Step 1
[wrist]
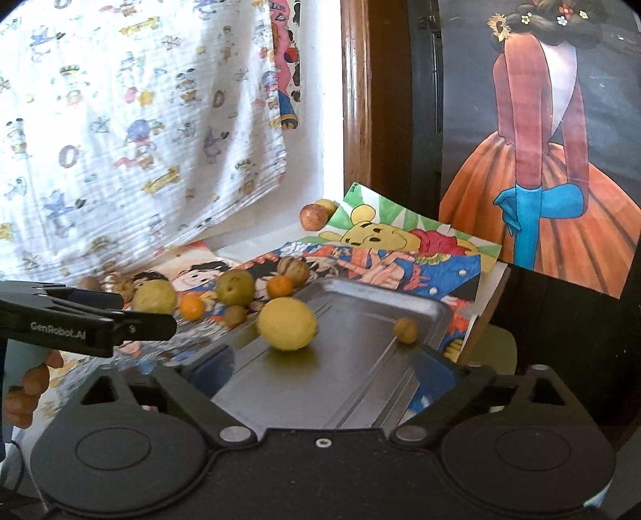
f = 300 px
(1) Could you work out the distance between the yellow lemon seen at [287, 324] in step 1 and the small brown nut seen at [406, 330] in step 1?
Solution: 12.4 cm
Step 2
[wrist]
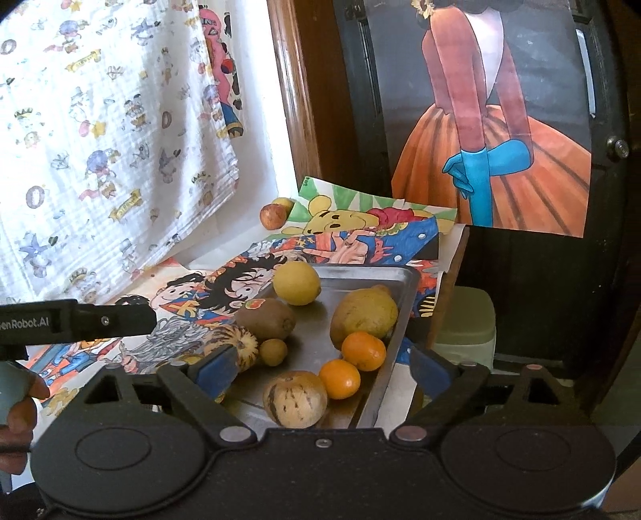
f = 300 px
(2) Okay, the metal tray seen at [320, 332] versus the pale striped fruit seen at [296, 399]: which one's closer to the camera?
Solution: the pale striped fruit
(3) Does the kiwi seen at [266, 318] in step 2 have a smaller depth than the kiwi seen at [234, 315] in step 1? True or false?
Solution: true
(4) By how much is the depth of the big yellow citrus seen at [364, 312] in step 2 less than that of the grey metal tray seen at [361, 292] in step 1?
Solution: 14.5 cm
